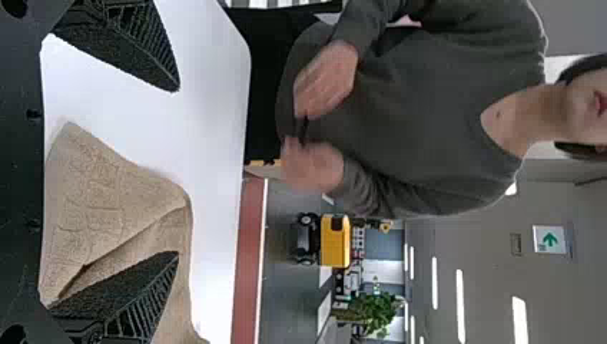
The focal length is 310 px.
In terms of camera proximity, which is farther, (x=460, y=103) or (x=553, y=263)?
(x=553, y=263)

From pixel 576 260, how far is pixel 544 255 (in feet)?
1.573

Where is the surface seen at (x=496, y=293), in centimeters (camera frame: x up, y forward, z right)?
(-167.1, 419.4, 262.8)

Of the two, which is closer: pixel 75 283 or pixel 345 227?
pixel 75 283

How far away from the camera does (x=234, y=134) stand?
582mm

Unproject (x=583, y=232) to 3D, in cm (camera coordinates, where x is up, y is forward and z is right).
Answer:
(-49.5, 244.6, 222.9)

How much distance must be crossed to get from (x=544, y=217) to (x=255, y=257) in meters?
2.825

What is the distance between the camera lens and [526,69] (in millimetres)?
669

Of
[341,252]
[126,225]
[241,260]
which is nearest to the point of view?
[126,225]

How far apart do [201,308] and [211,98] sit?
1.082ft

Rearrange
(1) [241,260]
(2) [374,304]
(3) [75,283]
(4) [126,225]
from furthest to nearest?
(2) [374,304] → (1) [241,260] → (4) [126,225] → (3) [75,283]

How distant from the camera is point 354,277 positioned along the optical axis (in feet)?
31.203

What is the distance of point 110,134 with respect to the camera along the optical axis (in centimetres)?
30.8

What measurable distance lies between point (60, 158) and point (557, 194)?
355.5 centimetres

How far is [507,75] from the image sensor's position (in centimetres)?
67.7

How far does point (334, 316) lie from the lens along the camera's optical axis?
818.9 centimetres

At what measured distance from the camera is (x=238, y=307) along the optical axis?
2563 millimetres

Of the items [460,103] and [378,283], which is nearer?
[460,103]

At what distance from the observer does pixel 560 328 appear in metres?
2.730

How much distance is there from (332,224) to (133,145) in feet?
14.268

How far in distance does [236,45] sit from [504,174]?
660 mm

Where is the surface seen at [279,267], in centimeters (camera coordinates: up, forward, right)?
(-116.4, 374.0, -28.6)

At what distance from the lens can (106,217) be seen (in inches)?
11.63
